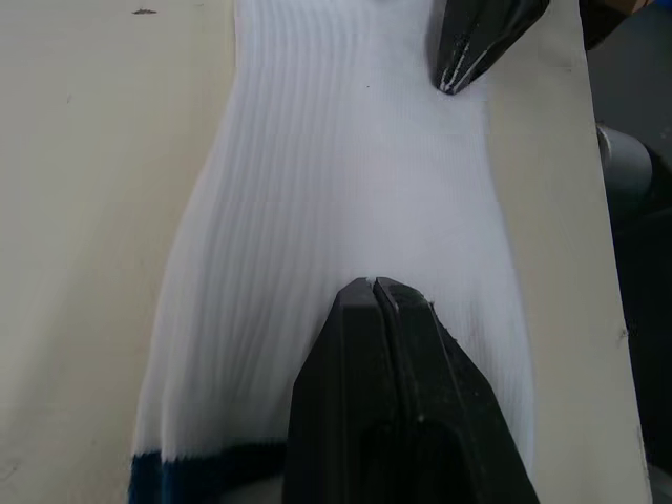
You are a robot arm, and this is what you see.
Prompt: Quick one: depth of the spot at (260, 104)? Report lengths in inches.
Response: 4.2 inches.

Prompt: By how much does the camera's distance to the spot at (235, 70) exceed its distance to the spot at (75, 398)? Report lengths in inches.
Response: 1.2 inches.

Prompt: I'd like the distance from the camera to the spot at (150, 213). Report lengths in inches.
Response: 3.7 inches.

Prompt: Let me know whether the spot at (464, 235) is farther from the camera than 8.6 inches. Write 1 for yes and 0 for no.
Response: 0

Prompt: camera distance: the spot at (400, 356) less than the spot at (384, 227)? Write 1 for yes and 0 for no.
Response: 1

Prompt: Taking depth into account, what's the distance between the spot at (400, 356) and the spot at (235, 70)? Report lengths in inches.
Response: 3.5 inches.

